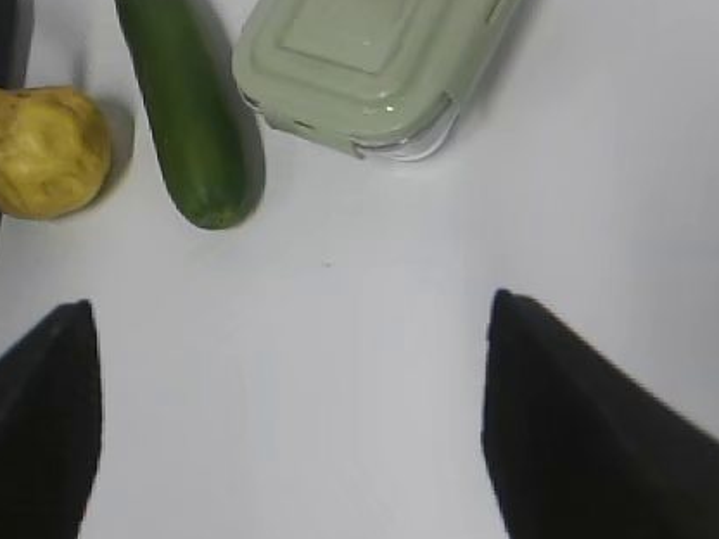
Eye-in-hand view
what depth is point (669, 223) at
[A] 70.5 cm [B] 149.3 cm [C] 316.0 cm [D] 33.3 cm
D
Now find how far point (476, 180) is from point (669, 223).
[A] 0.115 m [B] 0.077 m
B
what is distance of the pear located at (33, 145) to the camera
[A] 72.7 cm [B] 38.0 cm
B
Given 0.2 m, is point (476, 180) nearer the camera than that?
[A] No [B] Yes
A
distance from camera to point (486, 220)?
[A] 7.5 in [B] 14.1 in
B
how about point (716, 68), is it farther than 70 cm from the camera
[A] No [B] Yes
A
